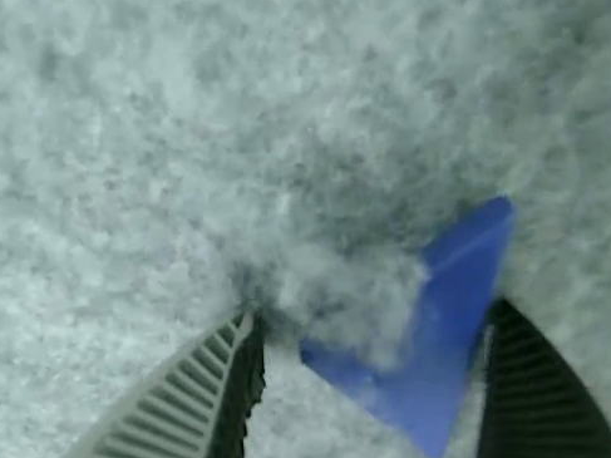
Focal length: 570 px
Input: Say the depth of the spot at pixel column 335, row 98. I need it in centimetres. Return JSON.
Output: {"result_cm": 9.5}
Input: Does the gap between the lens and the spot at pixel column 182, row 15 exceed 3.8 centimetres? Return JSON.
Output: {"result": true}
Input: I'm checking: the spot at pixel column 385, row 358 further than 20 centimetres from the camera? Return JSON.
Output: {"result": false}
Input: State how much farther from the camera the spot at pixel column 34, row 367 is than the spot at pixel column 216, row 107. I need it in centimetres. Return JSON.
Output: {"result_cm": 2.8}
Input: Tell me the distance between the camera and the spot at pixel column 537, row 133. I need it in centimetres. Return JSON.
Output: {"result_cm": 9.7}
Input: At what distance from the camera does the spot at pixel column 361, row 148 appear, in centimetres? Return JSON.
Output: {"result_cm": 9.9}
